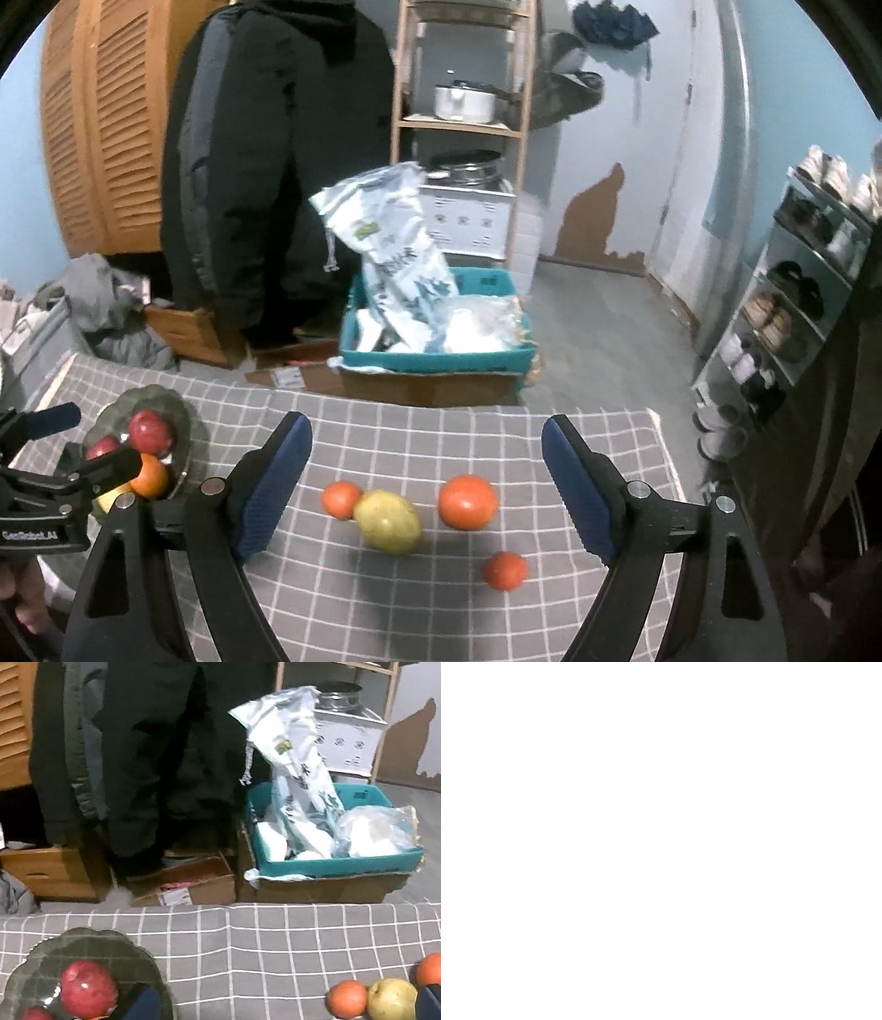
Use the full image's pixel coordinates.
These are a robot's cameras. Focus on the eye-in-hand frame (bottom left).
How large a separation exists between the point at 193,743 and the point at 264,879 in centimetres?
31.9

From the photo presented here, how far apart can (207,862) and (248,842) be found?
244 mm

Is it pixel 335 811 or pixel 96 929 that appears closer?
pixel 96 929

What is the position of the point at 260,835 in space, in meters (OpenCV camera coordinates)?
(0.076, -0.010, 0.585)

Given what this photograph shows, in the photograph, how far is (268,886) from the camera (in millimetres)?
570

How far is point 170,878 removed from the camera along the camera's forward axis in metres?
0.849

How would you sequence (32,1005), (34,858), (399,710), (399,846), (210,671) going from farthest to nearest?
(399,710) → (34,858) → (399,846) → (210,671) → (32,1005)

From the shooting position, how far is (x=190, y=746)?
0.639 metres

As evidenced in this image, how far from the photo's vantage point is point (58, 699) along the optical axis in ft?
1.622

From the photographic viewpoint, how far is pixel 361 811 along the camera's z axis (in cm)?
57.7

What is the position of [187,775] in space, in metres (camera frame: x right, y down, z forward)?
(-0.074, -0.142, 0.656)

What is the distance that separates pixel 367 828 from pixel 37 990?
2.151 ft

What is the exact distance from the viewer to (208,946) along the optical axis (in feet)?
1.232

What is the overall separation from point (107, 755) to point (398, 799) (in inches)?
59.43

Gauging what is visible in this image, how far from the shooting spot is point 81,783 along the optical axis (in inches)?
22.71

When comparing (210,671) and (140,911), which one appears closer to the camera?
(140,911)

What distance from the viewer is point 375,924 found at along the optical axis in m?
0.387
